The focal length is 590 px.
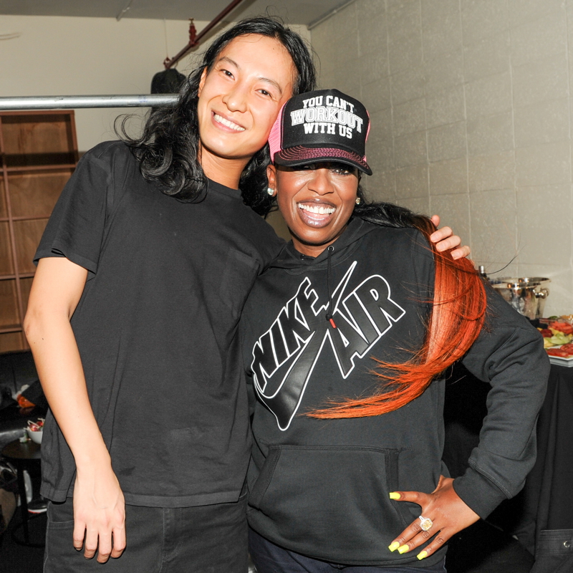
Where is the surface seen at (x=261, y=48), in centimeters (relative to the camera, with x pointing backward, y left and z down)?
(-130, 6, -52)

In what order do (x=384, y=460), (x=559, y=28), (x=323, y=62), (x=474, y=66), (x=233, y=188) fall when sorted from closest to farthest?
1. (x=384, y=460)
2. (x=233, y=188)
3. (x=559, y=28)
4. (x=474, y=66)
5. (x=323, y=62)

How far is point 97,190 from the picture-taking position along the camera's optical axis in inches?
43.9

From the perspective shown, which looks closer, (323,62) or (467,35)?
(467,35)

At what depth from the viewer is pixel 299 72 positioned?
1.38 metres

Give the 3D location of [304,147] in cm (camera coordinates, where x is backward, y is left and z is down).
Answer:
(-130, -4, -30)

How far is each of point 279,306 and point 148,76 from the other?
4773 millimetres

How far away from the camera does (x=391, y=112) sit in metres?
4.47

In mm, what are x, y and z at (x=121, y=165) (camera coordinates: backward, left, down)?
(-1169, 326, -240)

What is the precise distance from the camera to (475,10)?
3.55 metres

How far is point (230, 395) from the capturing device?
1.20 meters

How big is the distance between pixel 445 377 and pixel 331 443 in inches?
11.4

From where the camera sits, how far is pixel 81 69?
522 centimetres

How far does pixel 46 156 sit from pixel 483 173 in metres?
3.78

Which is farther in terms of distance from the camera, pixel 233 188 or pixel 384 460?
pixel 233 188

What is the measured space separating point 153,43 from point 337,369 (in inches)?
200

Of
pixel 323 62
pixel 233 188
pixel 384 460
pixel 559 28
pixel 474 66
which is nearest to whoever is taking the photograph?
pixel 384 460

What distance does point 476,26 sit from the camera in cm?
355

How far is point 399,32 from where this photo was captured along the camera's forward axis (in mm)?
4297

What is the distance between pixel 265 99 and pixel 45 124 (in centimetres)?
458

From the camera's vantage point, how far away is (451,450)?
9.89 feet

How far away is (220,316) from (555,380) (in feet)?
5.88

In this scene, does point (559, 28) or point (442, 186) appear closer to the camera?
point (559, 28)
